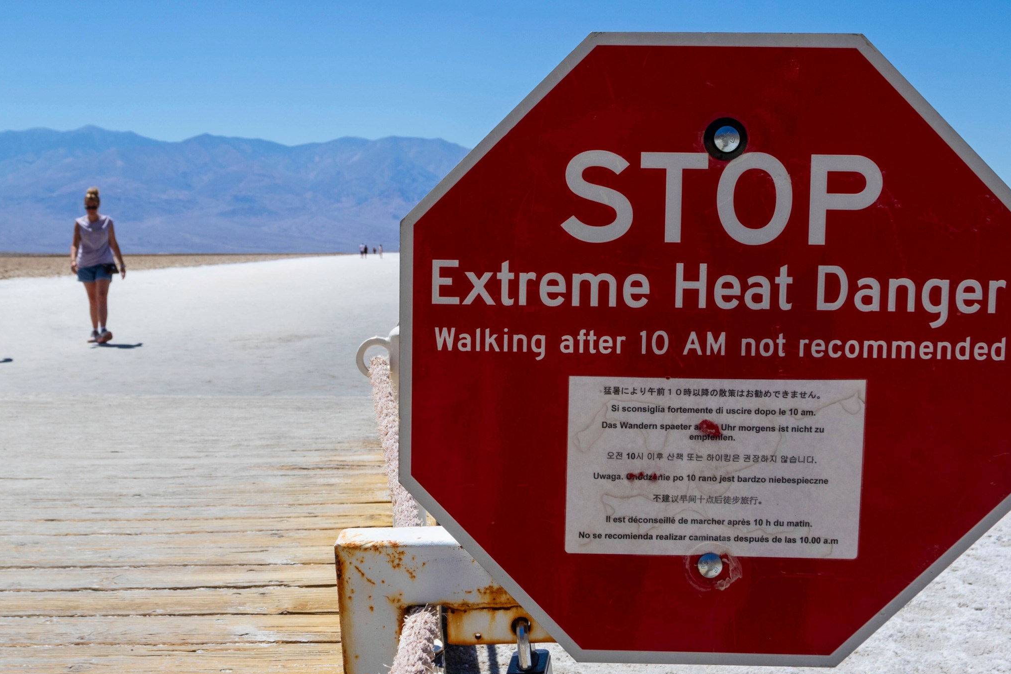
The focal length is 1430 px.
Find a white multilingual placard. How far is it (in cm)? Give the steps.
Location: (715, 466)
Endpoints: (569, 466), (860, 469)
Size in pixels = √((860 - 569)² + (469 - 466)²) = 291 px
Physical size ≈ 25.6 cm
Depth = focal length · physical size / size in pixels = 1430 · 25.6 / 291 = 125.8 cm
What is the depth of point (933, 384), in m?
1.243
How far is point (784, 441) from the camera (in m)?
1.252
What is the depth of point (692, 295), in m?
1.243
